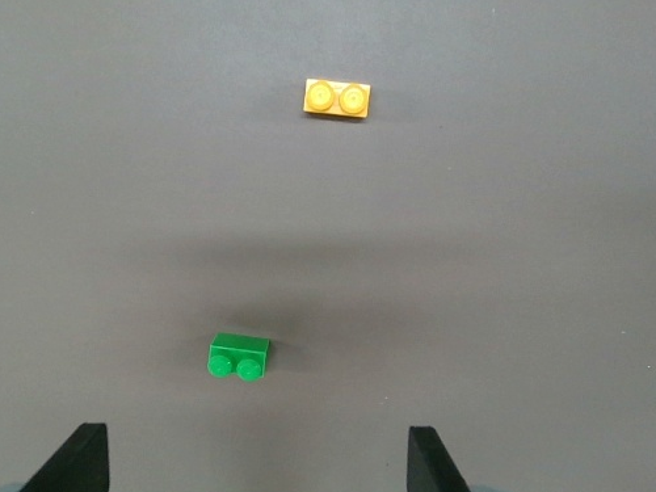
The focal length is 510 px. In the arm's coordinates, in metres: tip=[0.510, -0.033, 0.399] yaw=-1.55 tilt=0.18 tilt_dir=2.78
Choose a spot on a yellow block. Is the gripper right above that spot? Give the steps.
Yellow block: pixel (328, 97)
Going straight down, the gripper lands at: (308, 206)
Offset right in the image ≈ 0.022 m
Offset up in the image ≈ 0.114 m
Image right, in the arm's axes = (cos(yaw), sin(yaw)) = (cos(-1.55), sin(-1.55)) = (0.021, -1.000)
Image up, in the arm's axes = (-sin(yaw), cos(yaw)) = (1.000, 0.021)
Move = offset right · image right + offset up · image up = 0.022 · (0.021, -1.000) + 0.114 · (1.000, 0.021) = (0.114, -0.020) m
New position = tip + move = (0.510, -0.033) + (0.114, -0.020) = (0.624, -0.053) m
Length of the move = √(0.114² + (-0.020)²) = 0.116 m
Lined up (within 0.02 m)? 0.116 ≥ 0.02, so no
